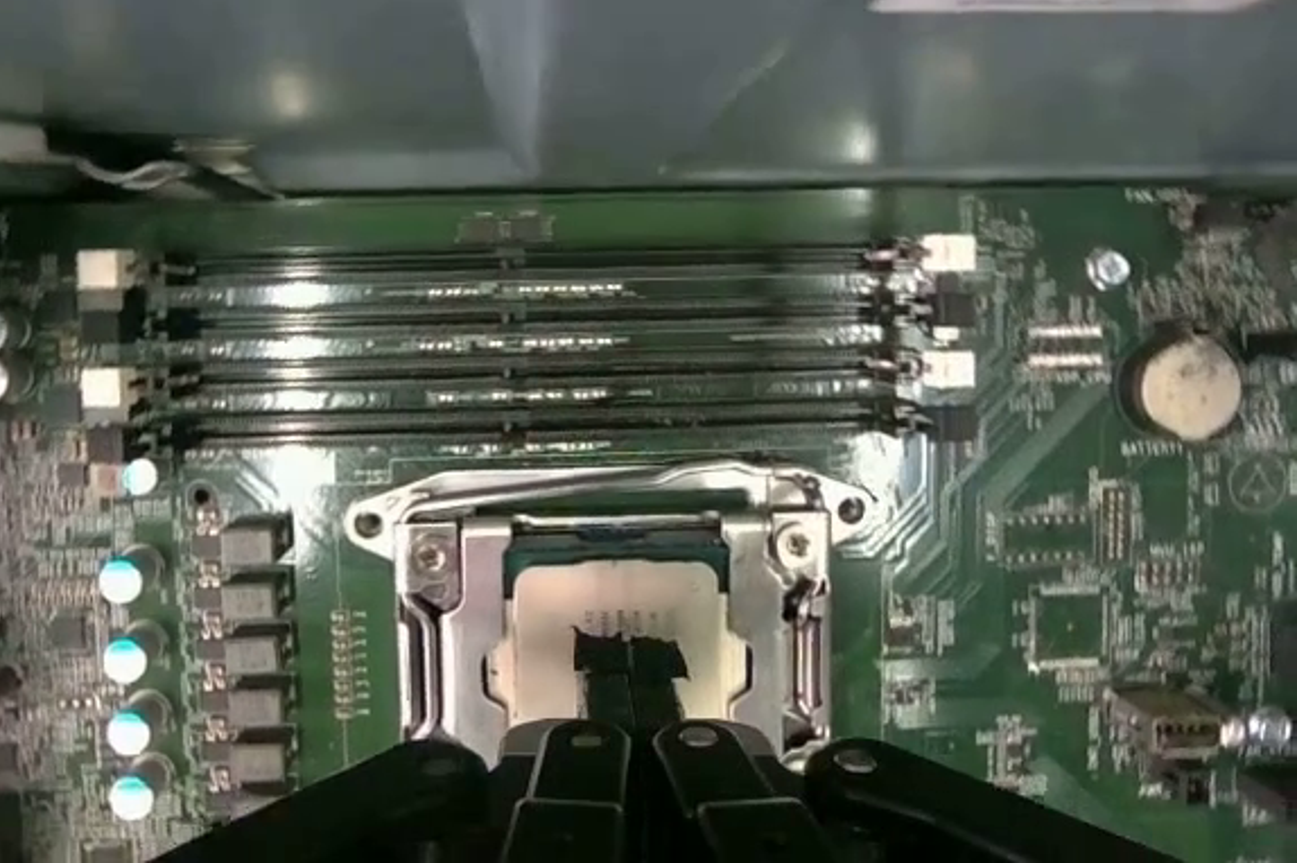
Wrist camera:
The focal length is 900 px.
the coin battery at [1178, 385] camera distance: 6.9 in.
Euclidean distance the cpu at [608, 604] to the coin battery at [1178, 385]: 4.7 in.
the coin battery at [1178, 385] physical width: 0.9 in.
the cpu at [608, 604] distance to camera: 6.7 in.
